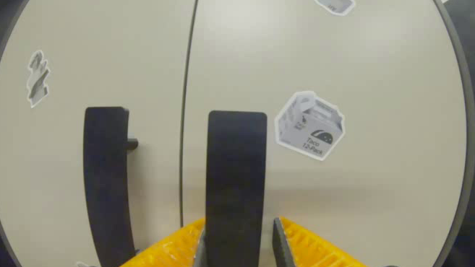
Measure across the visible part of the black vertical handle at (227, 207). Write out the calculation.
Actual span ≈ 2.9 cm
Edges: (206, 207), (263, 209)
Span in pixels = √((263 − 206)² + (209 − 207)²) = 57 px
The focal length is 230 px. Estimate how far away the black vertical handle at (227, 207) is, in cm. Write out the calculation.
Depth = focal length × actual span ÷ span in pixels = 230 × 2.9 ÷ 57 = 11.7 cm
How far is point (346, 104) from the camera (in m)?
0.148
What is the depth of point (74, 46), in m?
0.154
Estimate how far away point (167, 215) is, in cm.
14.8
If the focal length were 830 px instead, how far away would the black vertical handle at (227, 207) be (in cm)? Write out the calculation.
Depth = focal length × actual span ÷ span in pixels = 830 × 2.9 ÷ 57 = 42.2 cm
